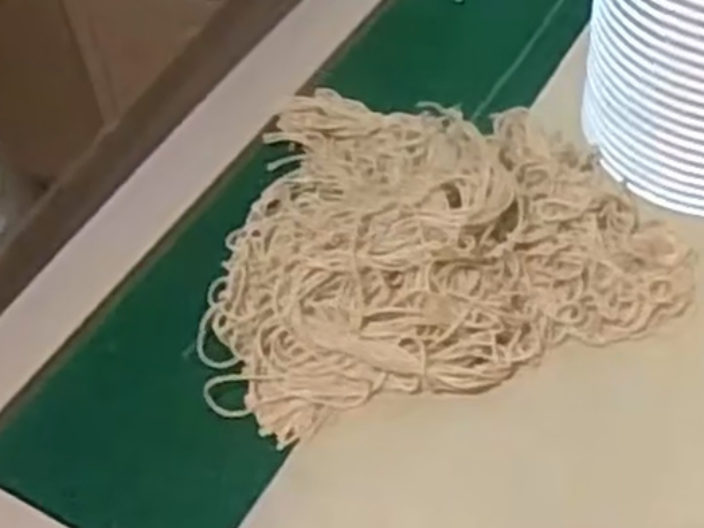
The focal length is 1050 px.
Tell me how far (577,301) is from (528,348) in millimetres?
37

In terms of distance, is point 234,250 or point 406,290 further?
point 234,250

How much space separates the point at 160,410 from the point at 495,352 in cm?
17.1

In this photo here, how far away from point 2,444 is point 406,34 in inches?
15.07

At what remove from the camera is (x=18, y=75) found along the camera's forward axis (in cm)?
130.8

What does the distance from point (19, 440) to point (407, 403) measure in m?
0.191

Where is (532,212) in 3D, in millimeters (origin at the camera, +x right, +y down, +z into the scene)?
(97, -27, 557)

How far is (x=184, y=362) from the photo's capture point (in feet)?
1.807

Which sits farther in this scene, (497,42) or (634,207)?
(497,42)

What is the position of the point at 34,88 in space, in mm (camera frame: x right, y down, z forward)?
(-397, -221, 1340)

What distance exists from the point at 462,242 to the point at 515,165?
73 mm

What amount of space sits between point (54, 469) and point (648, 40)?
1.254 ft

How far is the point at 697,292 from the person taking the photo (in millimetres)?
552

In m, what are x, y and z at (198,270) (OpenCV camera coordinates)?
(-0.084, 0.004, 0.582)

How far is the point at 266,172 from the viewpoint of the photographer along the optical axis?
2.092 ft

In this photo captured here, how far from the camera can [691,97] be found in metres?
0.566

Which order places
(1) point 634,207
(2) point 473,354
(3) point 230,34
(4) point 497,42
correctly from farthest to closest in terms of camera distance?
(3) point 230,34 > (4) point 497,42 > (1) point 634,207 > (2) point 473,354

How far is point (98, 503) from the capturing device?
0.506m

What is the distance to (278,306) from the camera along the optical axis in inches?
20.76

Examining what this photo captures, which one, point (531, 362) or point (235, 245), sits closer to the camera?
point (531, 362)

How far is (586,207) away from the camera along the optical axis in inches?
21.15

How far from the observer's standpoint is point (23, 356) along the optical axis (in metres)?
0.549

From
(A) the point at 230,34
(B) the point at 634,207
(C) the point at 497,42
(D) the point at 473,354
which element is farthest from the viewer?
(A) the point at 230,34
